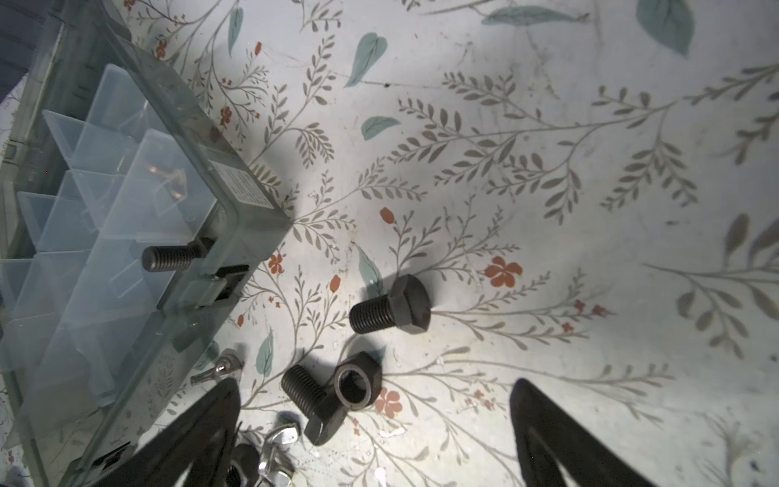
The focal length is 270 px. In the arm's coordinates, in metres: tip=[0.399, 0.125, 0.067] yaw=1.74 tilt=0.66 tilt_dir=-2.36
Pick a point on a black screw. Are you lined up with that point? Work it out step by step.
Black screw: at (390, 310)
Going straight down, the gripper lands at: (420, 348)
Gap right in the image ≈ -0.011 m
Gap up in the image ≈ 0.020 m
Image right, in the arm's axes = (cos(yaw), sin(yaw)) = (cos(1.74), sin(1.74)) = (-0.168, 0.986)
Image up, in the arm's axes = (-sin(yaw), cos(yaw)) = (-0.986, -0.168)
Move = gap right * image right + gap up * image up = -0.011 * (-0.168, 0.986) + 0.020 * (-0.986, -0.168) = (-0.018, -0.014) m
New position = tip + move = (0.399, 0.125) + (-0.018, -0.014) = (0.381, 0.111) m
Distance to move = sqrt((-0.018)^2 + (-0.014)^2) = 0.023 m
Lined up (within 0.02 m)? 0.023 >= 0.02, so no
